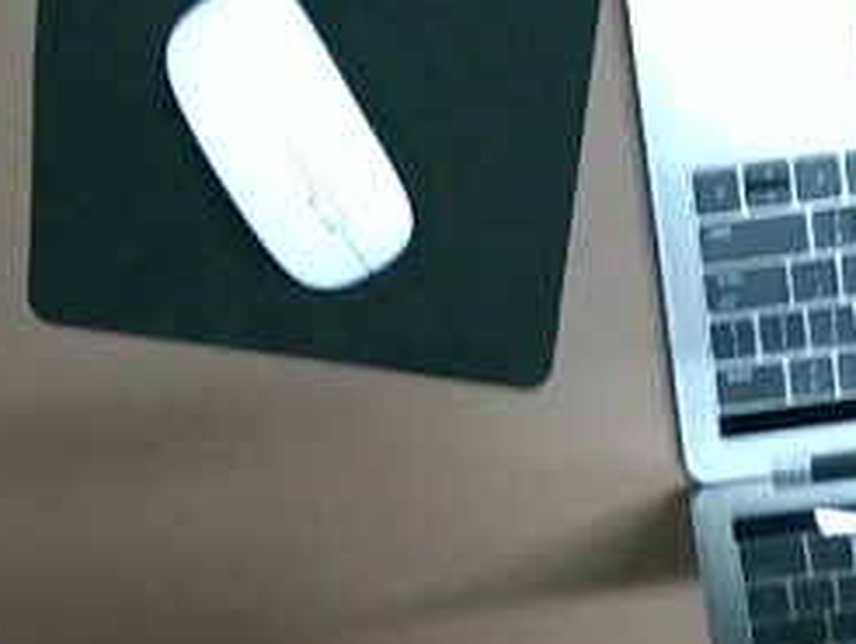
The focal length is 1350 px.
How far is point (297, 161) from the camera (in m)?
0.482
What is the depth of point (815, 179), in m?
0.495
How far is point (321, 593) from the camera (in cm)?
54.9
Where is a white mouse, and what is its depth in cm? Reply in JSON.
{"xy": [266, 102], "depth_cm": 47.7}
